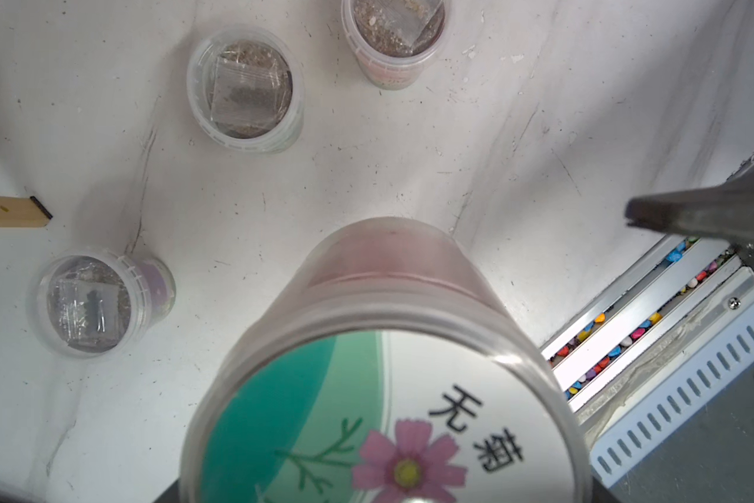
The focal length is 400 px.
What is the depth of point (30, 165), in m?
0.298
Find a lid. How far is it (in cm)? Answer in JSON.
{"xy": [383, 488], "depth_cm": 7.8}
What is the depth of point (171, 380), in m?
0.316
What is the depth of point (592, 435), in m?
0.341
